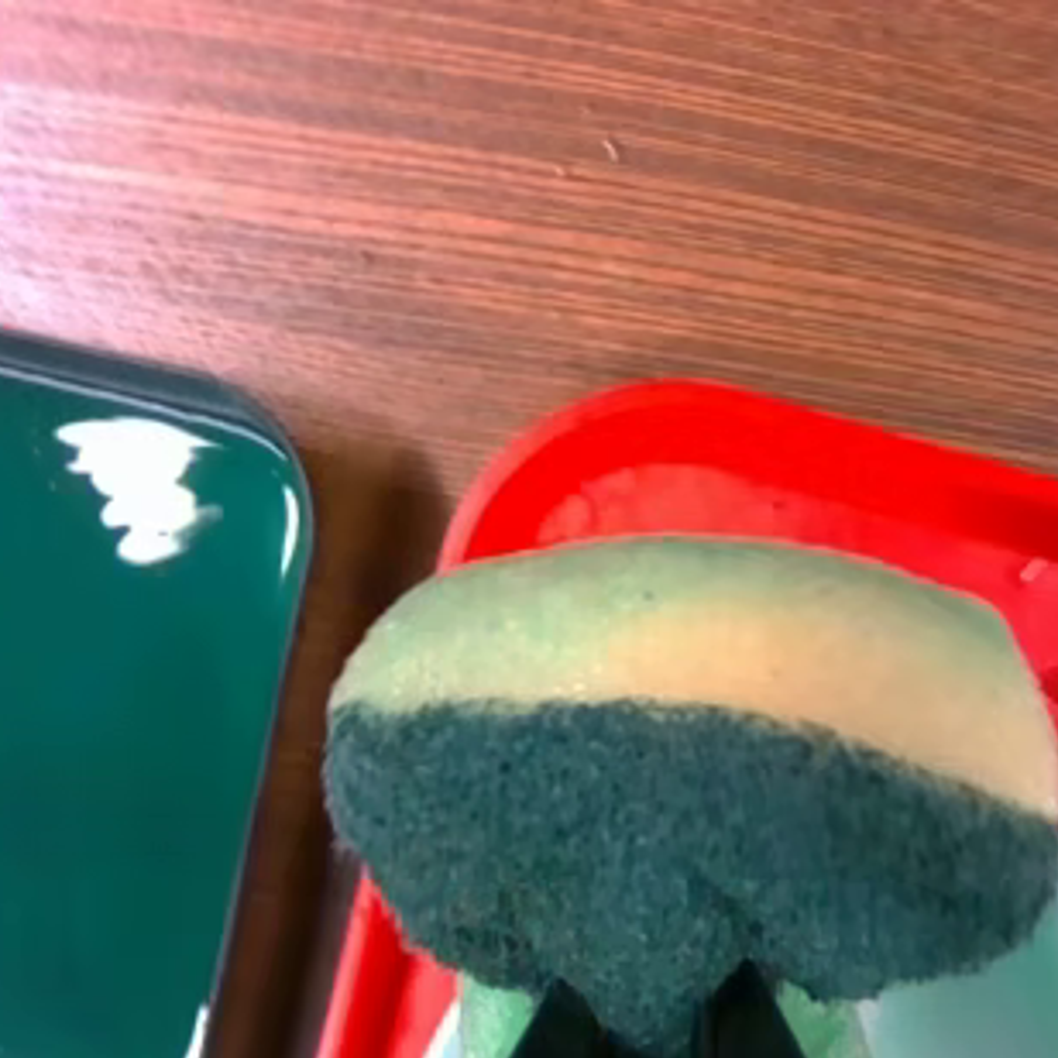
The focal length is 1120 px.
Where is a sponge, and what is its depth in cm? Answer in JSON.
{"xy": [699, 750], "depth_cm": 7.9}
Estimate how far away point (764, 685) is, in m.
0.081
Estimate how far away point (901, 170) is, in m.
0.237
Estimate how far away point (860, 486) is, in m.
0.236
